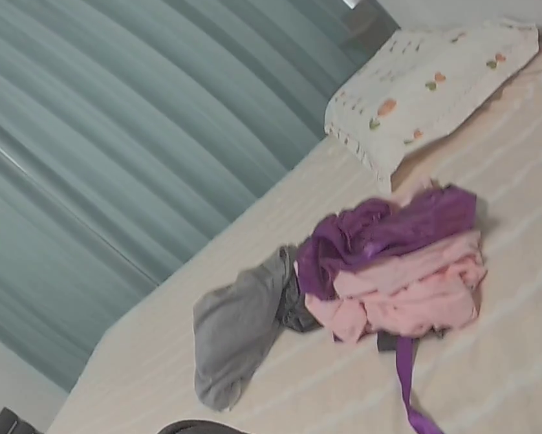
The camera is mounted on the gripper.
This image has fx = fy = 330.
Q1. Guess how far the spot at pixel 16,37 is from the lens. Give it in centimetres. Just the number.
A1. 131.8

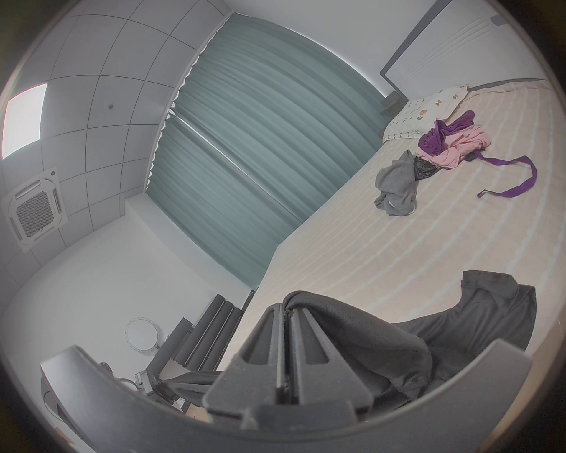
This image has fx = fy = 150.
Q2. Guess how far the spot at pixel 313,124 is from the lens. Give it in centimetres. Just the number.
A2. 139.7

